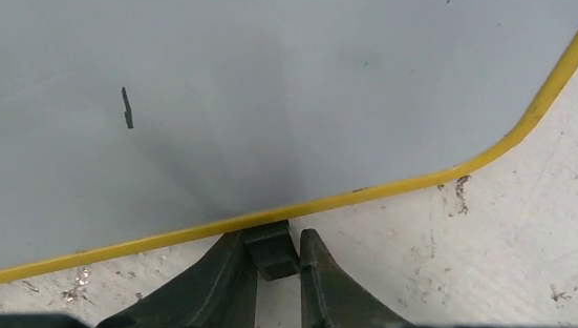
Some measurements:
> What distance separates the whiteboard seen at (216, 53) from the camera (m)? Roughly is fine.
0.15m
> distance camera the point at (71, 5)
In m, please. Roughly is fine.
0.15m
> Estimate the distance that separates the point at (71, 5) and the point at (54, 103). In m, please. Roughly is fine.
0.03m
